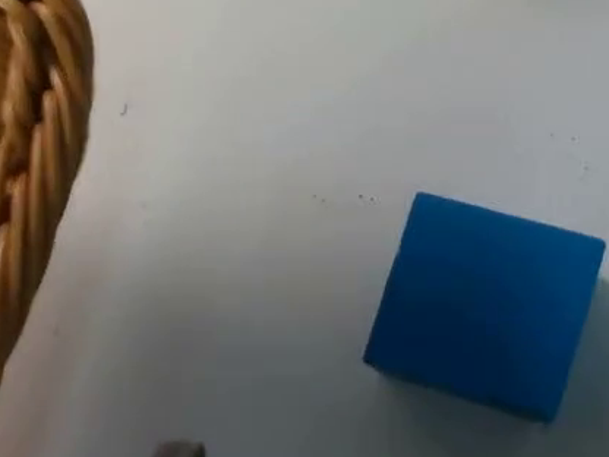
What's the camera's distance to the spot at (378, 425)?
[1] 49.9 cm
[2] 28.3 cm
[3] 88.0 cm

[2]

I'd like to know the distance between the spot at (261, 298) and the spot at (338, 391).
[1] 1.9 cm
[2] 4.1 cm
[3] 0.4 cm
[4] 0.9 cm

[2]

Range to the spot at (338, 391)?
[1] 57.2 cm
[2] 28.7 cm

[2]

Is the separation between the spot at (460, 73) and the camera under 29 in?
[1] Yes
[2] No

[1]

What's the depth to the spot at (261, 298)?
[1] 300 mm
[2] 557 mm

[1]

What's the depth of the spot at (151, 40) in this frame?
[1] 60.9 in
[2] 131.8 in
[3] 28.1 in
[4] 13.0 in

[4]

